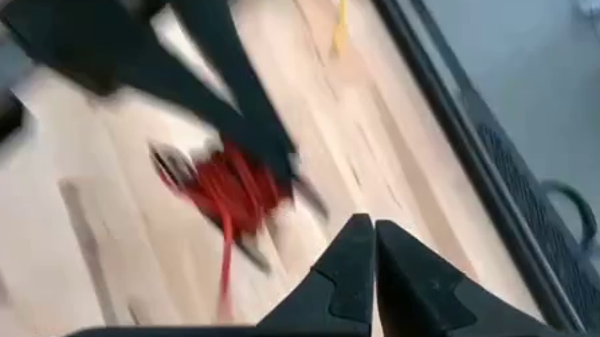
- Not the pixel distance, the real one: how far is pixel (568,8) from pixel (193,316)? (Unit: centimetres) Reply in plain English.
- Straight line: 237.1 cm.
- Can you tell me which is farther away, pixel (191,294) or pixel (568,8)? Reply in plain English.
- Pixel (568,8) sits farther back.
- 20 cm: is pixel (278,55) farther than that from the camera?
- yes
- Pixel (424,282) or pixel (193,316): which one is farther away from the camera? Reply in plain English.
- Pixel (193,316) is further.
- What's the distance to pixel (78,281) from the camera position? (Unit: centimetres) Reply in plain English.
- 31.0 cm from the camera.
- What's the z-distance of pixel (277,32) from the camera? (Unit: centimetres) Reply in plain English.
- Depth: 44.1 cm.
